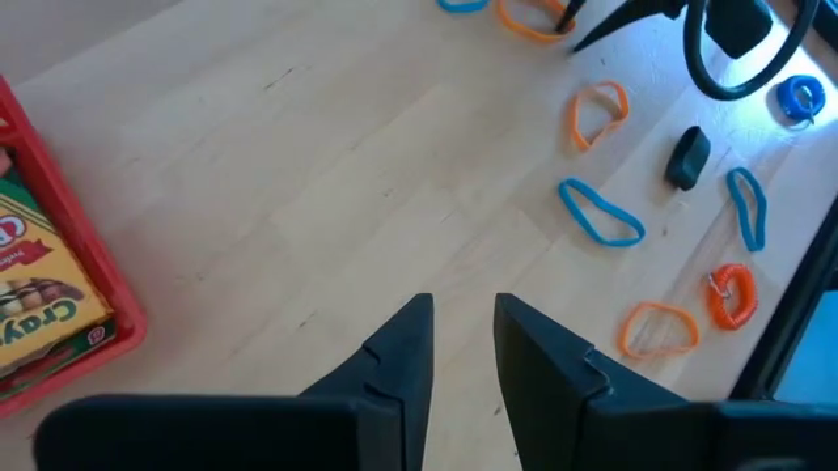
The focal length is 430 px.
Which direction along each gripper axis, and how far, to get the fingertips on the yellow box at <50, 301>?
left: 18.0 cm / down: 3.7 cm / forward: 7.3 cm
